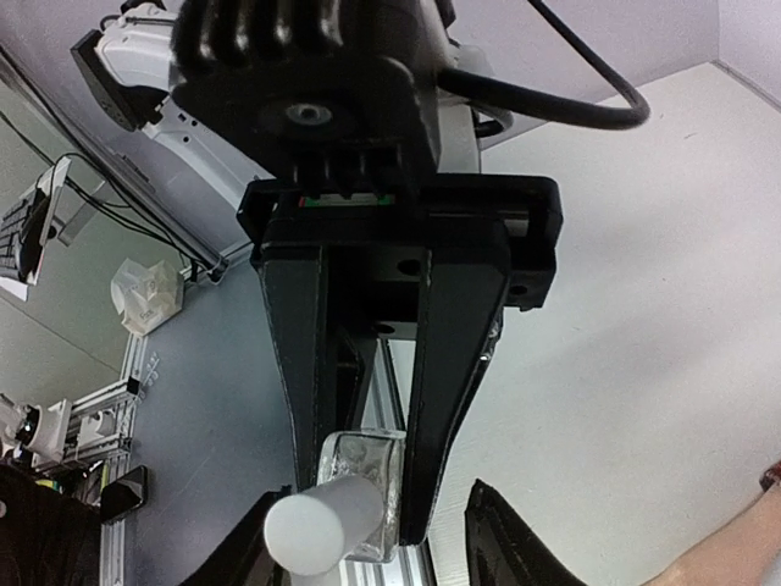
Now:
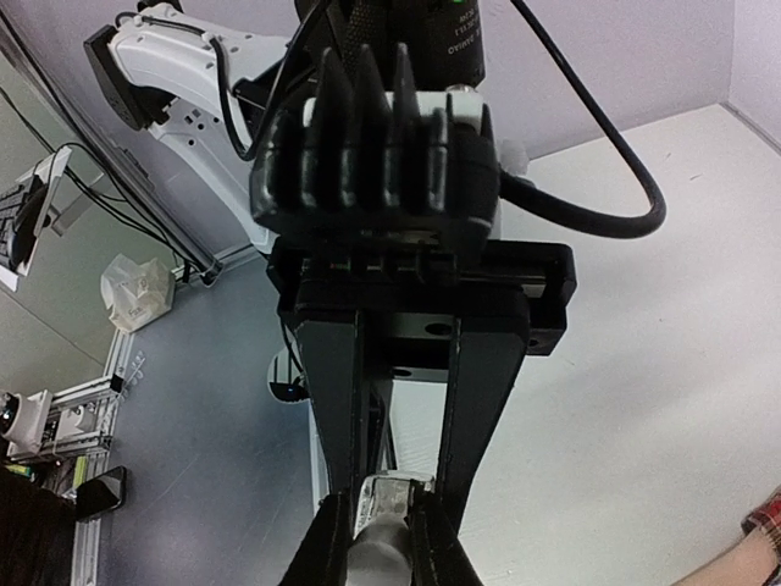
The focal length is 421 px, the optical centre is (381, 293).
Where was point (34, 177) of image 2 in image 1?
[37, 190]
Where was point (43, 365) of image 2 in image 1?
[62, 379]
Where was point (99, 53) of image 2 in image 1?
[87, 57]
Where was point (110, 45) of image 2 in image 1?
[97, 49]
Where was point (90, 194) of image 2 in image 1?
[94, 203]
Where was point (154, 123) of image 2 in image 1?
[148, 123]
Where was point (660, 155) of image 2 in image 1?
[653, 117]
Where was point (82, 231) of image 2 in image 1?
[90, 242]
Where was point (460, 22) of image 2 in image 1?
moved
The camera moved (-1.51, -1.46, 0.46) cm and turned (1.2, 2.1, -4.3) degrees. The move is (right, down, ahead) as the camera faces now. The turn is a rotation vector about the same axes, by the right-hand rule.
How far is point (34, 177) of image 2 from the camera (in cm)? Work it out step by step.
Same point in image 1: (37, 190)
Lens distortion: too large to triangulate
Depth by eye ≈ 44.0 cm
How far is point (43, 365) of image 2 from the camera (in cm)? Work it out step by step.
Same point in image 1: (62, 379)
Lens distortion: too large to triangulate
Depth by eye ≈ 151.8 cm
